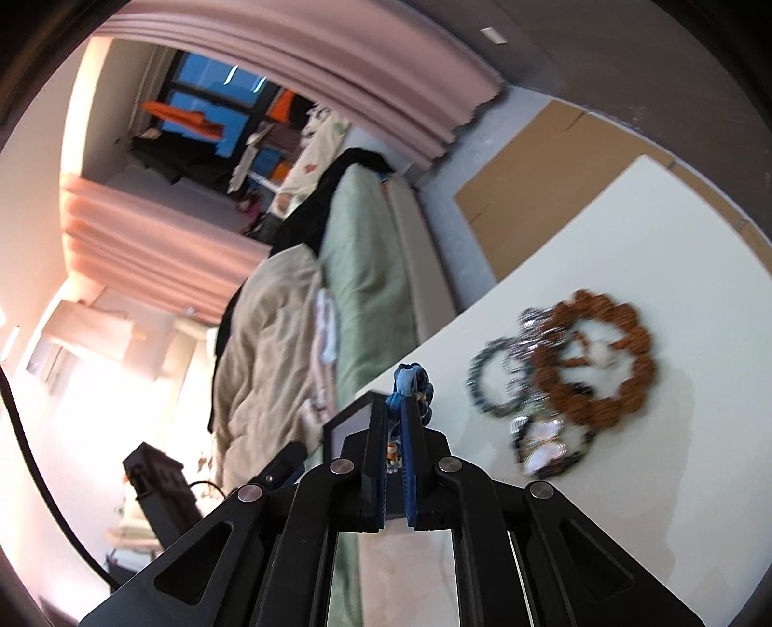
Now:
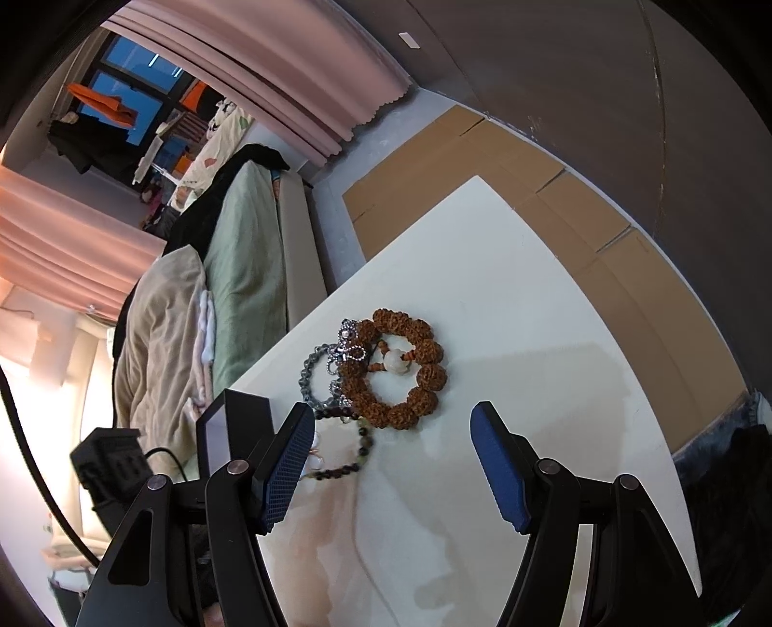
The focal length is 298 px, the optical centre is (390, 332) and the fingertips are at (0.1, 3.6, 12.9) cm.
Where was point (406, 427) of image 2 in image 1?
[612, 424]
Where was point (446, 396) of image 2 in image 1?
[654, 392]
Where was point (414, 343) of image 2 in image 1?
[627, 329]
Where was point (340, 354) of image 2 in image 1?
[523, 347]
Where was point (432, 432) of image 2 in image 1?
[637, 433]
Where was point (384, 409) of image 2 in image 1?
[589, 403]
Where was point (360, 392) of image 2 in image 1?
[558, 383]
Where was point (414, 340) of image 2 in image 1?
[628, 326]
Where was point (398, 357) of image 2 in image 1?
[606, 346]
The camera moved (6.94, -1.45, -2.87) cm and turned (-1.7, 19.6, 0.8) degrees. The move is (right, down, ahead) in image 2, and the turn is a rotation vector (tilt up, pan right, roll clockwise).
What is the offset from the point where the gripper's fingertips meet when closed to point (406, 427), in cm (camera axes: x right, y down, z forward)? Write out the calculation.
In image 1: (612, 424)
Lens distortion: too large to triangulate
Estimated depth ≈ 19.1 cm
Right of the camera ≈ 1.1 cm
Down from the camera ≈ 6.3 cm
From the fingertips = (right, down, depth) - fingertips = (1.1, 6.3, 19.1) - (0.1, 3.6, 12.9) = (1.0, 2.7, 6.2) cm
Would closing now pinch that exact spot? no
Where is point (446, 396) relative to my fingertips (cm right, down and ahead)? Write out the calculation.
In image 1: (654, 392)
Lens distortion: too large to triangulate
Estimated depth ≈ 19.3 cm
Right of the camera ≈ 3.7 cm
Down from the camera ≈ 4.3 cm
From the fingertips = (right, down, depth) - fingertips = (3.7, 4.3, 19.3) - (0.1, 3.6, 12.9) = (3.6, 0.7, 6.4) cm
Would closing now pinch that exact spot? no
